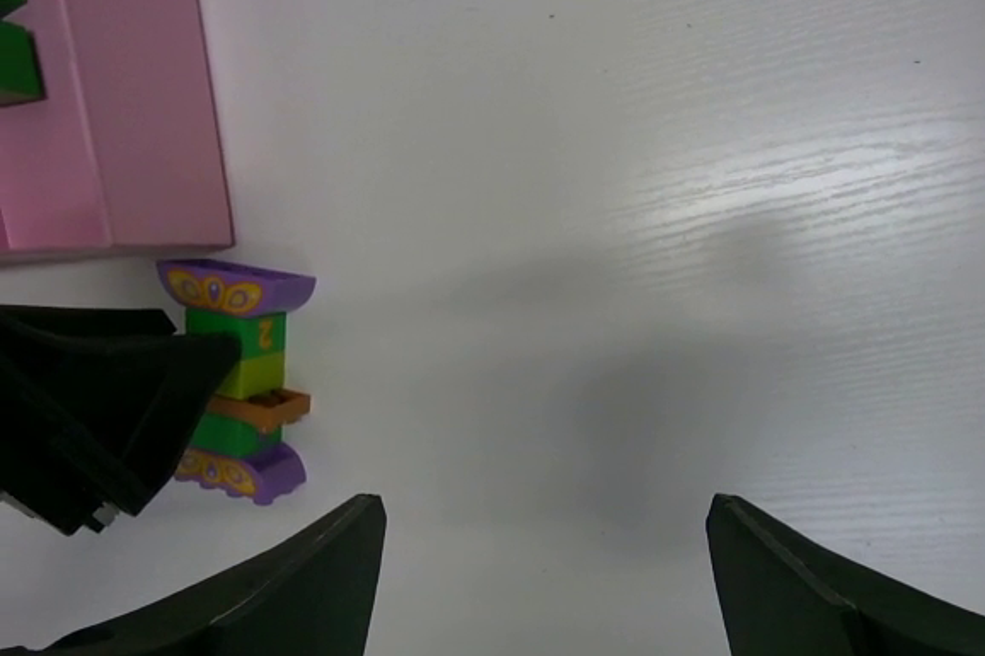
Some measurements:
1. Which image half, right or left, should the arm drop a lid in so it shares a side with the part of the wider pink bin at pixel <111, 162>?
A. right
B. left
B
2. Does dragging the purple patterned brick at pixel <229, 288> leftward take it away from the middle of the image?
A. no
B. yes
B
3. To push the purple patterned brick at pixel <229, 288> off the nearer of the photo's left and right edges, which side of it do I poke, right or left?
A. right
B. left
A
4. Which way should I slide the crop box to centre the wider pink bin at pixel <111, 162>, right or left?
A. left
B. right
A
